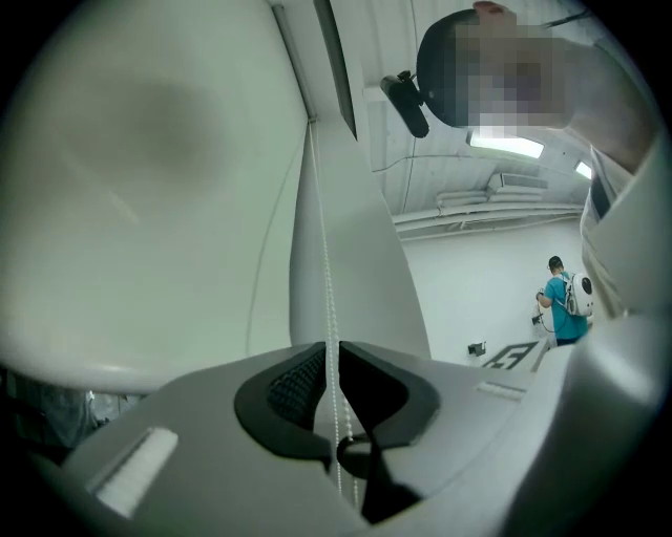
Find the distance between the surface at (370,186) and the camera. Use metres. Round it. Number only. 0.4
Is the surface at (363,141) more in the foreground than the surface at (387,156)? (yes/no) Yes
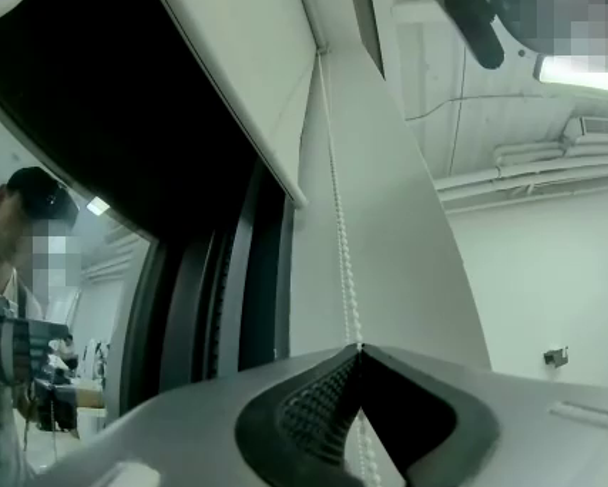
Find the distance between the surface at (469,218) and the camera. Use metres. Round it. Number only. 1.7
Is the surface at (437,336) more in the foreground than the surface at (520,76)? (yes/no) Yes
